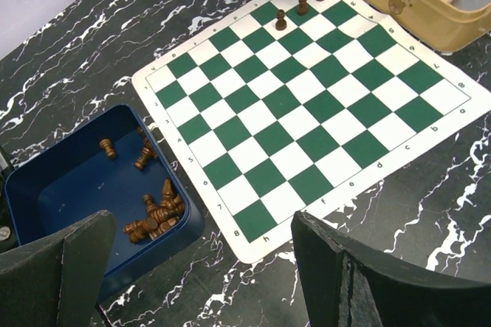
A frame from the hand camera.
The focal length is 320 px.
Could you work out how far sideways the hand has to go to line up with the blue rectangular plastic tray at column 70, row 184, in cm? Format: JSON Use signs: + is right.

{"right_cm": -18.9}

Give the straight-line distance between the board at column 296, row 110 and the tool tip. Answer in cm. Format: JSON

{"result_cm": 29.0}

How far does the arm still need to advance before the fingertips are even with the blue rectangular plastic tray, in cm? Format: JSON

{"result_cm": 19.4}

